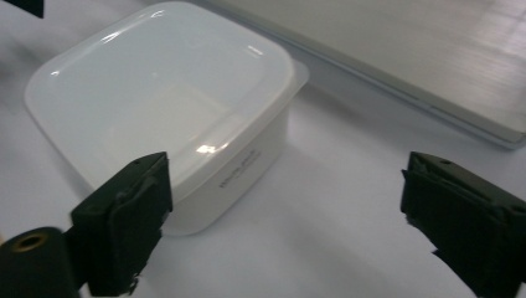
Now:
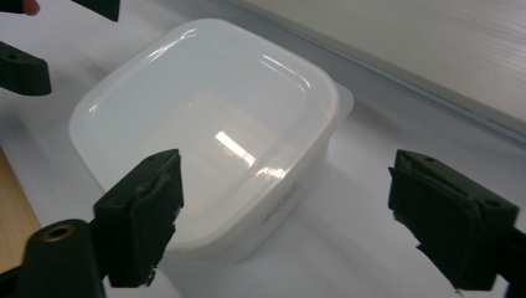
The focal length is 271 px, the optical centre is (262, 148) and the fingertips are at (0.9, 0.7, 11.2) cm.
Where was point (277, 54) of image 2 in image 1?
[237, 31]
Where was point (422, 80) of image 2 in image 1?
[375, 70]
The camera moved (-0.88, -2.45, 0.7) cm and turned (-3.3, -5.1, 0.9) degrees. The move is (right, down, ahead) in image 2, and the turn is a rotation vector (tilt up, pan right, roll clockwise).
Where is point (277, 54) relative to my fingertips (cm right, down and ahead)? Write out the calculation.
In image 1: (237, 31)
Lens distortion: small
Without the rotation = (237, 31) rotated by (3.3, 5.1, -0.9) degrees = (259, 13)
Disparity in y = 13 - 54 = -41 px
Pixels from centre = 13 - 148 = -135 px
Depth = (focal length · move down - pixels from centre · move ahead) / disparity = (271 · (-2.45) - (-135) · 0.7) / (-41) = (-663.95 - (-94.5)) / (-41) = -569.45 / (-41) = 13.9 cm
Right of the camera = (x - centre x) · depth / focal length = (277 - 262) · 13.9 / 271 = 0.8 cm
Down from the camera = (y - centre y) · depth / focal length = (54 - 148) · 13.9 / 271 = -4.8 cm
From the fingertips = (right, down, depth) - fingertips = (0.8, -4.8, 13.9) - (0.9, 0.7, 11.2) = (-0.1, -5.5, 2.7) cm
Between the fingers? no
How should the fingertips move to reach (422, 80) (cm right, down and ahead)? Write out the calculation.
In image 1: (375, 70)
Lens distortion: small
Without the rotation = (375, 70) rotated by (3.3, 5.1, -0.9) degrees = (406, 47)
Disparity in y = 47 - 80 = -33 px
Pixels from centre = 47 - 148 = -101 px
Depth = (focal length · move down - pixels from centre · move ahead) / disparity = (271 · (-2.45) - (-101) · 0.7) / (-33) = (-663.95 - (-70.7)) / (-33) = -593.25 / (-33) = 18.0 cm
Right of the camera = (x - centre x) · depth / focal length = (422 - 262) · 18.0 / 271 = 10.6 cm
Down from the camera = (y - centre y) · depth / focal length = (80 - 148) · 18.0 / 271 = -4.5 cm
From the fingertips = (right, down, depth) - fingertips = (10.6, -4.5, 18.0) - (0.9, 0.7, 11.2) = (9.7, -5.2, 6.8) cm
Between the fingers? no
